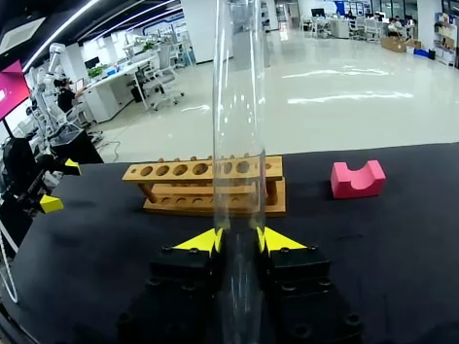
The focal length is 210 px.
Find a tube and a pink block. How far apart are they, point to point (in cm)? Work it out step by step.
Tube: at (237, 62), depth ≈ 9.3 cm
Pink block: at (363, 182), depth ≈ 27.4 cm
Gap across the image ≈ 20.0 cm
Depth gap = 27.4 - 9.3 = 18.1 cm
Straight-line distance = √(gap across the image² + depth gap²) = √(20.0² + 18.1²) = 27.0 cm
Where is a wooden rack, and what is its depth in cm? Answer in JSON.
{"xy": [186, 191], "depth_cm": 33.1}
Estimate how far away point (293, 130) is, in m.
1.90
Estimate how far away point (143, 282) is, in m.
0.22
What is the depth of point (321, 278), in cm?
6.6
